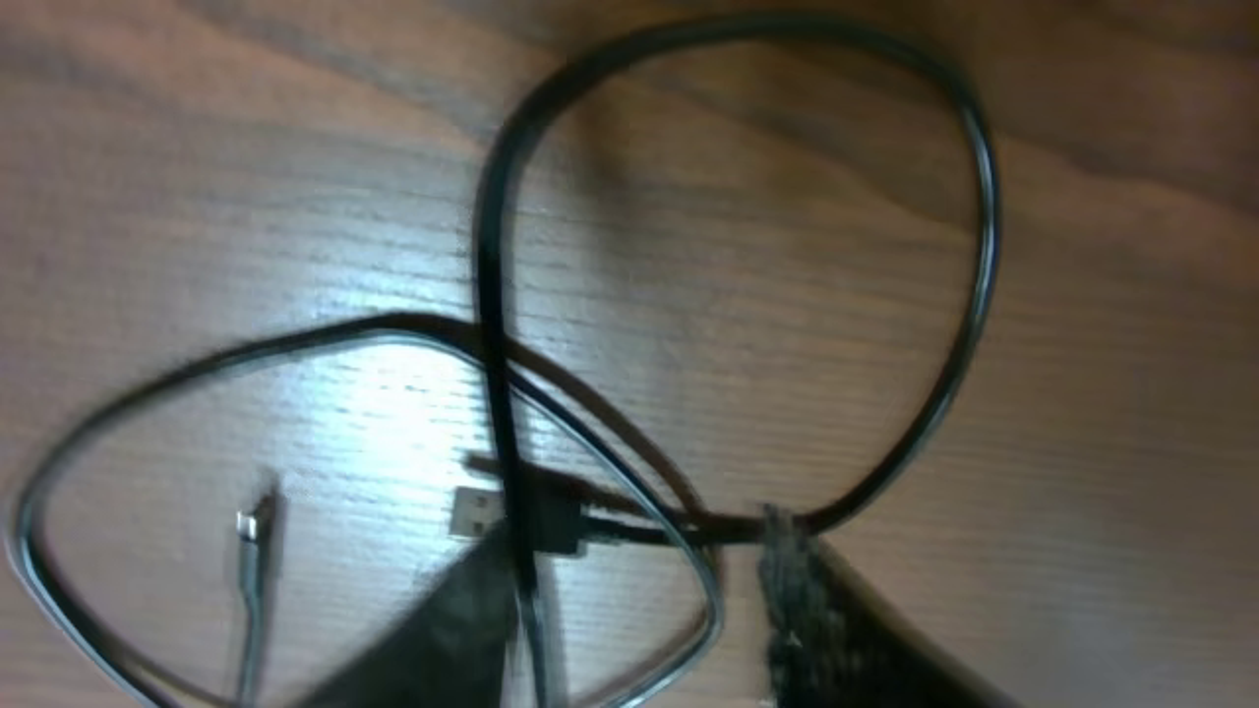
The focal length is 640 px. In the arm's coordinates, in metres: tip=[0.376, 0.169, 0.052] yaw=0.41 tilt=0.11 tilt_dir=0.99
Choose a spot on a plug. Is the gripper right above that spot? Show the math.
Plug: pixel (479, 502)
Spot straight below the gripper: (599, 403)
Gap right in the image ≈ -0.031 m
Gap up in the image ≈ -0.029 m
Image right, in the arm's axes = (cos(yaw), sin(yaw)) = (cos(0.41), sin(0.41)) = (0.917, 0.399)
Image up, in the arm's axes = (-sin(yaw), cos(yaw)) = (-0.399, 0.917)
Move = gap right · image right + gap up · image up = -0.031 · (0.917, 0.399) + (-0.029) · (-0.399, 0.917) = (-0.017, -0.039) m
New position = tip + move = (0.376, 0.169) + (-0.017, -0.039) = (0.359, 0.130) m
Length of the move = √((-0.017)² + (-0.039)²) = 0.043 m
Lined up (within 0.02 m)? 0.043 ≥ 0.02, so no
